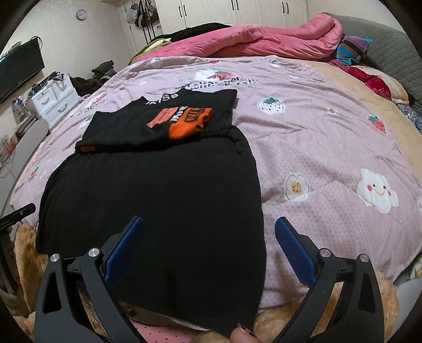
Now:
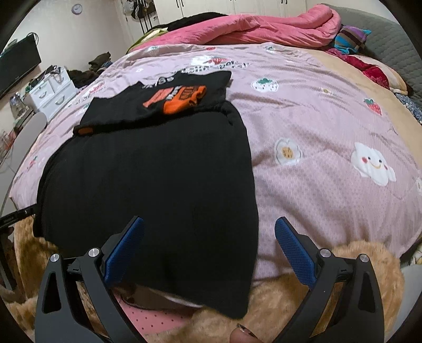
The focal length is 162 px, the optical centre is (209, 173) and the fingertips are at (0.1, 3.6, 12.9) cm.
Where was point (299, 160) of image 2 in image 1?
[307, 194]
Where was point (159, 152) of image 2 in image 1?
[166, 183]
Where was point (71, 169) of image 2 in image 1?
[74, 190]
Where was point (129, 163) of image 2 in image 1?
[134, 192]
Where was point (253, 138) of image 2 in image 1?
[262, 171]
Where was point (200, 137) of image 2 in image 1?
[208, 169]
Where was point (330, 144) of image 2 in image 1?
[337, 175]
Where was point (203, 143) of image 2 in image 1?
[212, 176]
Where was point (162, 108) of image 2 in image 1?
[167, 131]
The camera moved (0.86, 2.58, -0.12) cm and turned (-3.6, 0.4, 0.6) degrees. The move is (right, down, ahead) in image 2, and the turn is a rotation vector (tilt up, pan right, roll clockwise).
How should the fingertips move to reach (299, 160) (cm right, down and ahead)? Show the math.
Same point in image 1: (307, 194)
Lens distortion: too large to triangulate
Depth ≈ 14.6 cm
Right of the camera ≈ 9.1 cm
Down from the camera ≈ -1.4 cm
From the fingertips = (right, down, depth) − fingertips = (9.1, -1.4, 14.6) − (0.1, 3.6, 12.9) = (9.0, -5.0, 1.7) cm
Would the fingertips close on that exact spot? no
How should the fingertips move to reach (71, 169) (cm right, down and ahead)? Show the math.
Same point in image 1: (74, 190)
Lens distortion: too large to triangulate
Depth ≈ 20.1 cm
Right of the camera ≈ -23.6 cm
Down from the camera ≈ -0.6 cm
From the fingertips = (right, down, depth) − fingertips = (-23.6, -0.6, 20.1) − (0.1, 3.6, 12.9) = (-23.7, -4.2, 7.2) cm
Would the fingertips close on that exact spot? no
